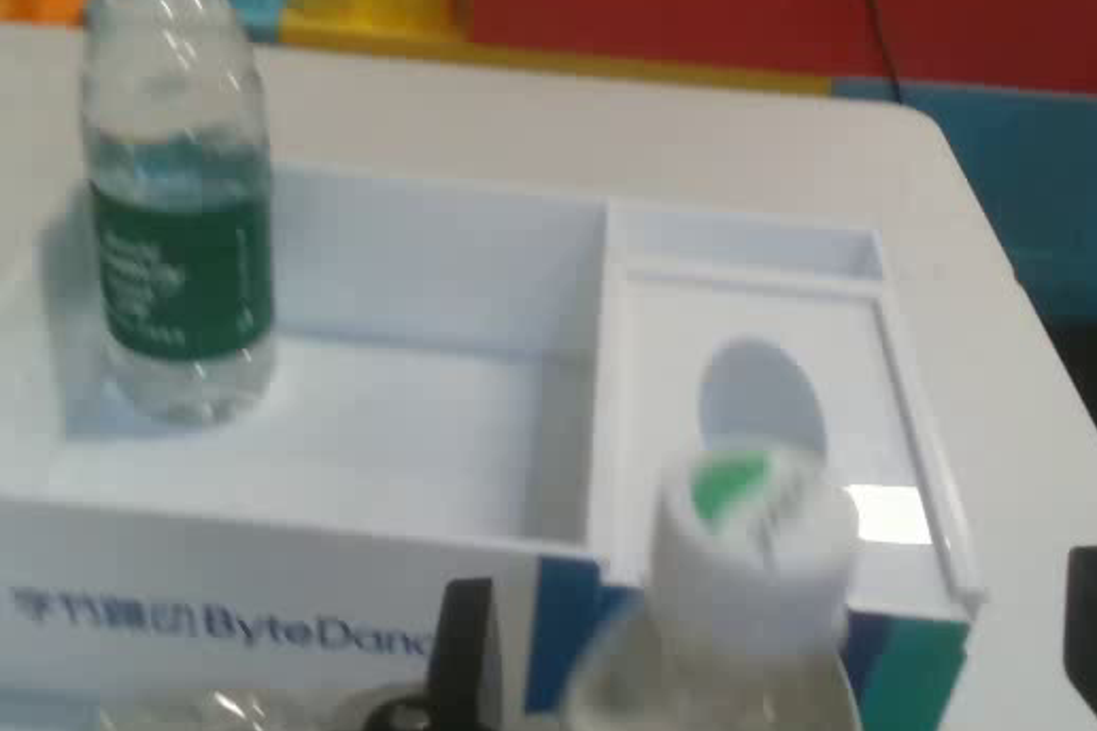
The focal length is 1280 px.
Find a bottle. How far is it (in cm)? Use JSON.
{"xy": [175, 128], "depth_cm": 40.8}
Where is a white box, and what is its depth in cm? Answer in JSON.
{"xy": [502, 355], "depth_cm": 53.8}
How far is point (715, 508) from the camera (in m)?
0.199
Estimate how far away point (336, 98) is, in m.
0.718
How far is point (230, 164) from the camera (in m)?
0.423
